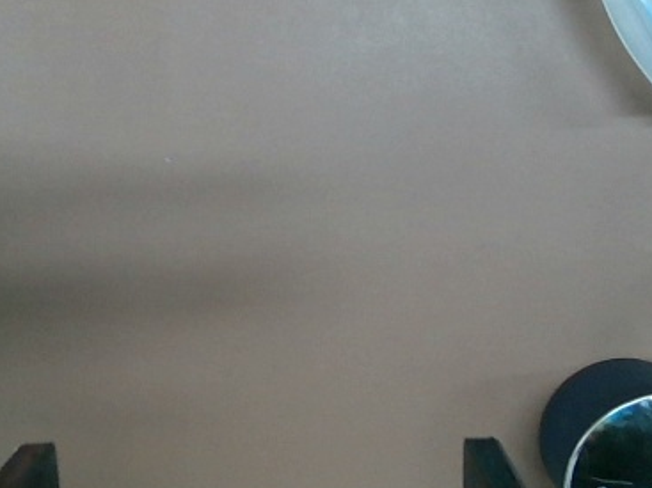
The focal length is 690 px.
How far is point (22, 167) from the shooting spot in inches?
24.13

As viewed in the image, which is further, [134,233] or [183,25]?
[134,233]

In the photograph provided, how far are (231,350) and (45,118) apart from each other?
0.899 feet

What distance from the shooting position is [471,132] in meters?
0.614

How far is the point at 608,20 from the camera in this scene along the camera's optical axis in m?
0.592

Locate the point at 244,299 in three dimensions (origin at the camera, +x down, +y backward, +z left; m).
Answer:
(0.051, -0.647, 0.077)

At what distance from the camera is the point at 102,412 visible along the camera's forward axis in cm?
67.3

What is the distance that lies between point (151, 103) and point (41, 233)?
160 millimetres

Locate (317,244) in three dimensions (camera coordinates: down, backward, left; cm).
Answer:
(-0.1, -63.6, 0.9)

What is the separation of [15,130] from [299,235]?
0.896 ft

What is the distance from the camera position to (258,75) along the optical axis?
59.7 cm

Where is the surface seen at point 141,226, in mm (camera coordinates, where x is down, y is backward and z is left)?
(-17, -628, 170)

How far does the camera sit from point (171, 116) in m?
0.604

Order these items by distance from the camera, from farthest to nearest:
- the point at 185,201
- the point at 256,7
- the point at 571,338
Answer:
the point at 571,338 > the point at 185,201 > the point at 256,7

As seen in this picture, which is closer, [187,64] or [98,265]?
[187,64]

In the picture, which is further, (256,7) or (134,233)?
(134,233)

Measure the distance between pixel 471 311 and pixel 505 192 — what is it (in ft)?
0.382

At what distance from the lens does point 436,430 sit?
685 mm

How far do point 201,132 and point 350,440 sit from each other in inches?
13.03

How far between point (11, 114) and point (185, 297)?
22.8 centimetres

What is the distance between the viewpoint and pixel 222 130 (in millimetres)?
608

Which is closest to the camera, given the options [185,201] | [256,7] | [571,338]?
[256,7]

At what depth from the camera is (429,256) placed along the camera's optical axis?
64.1cm
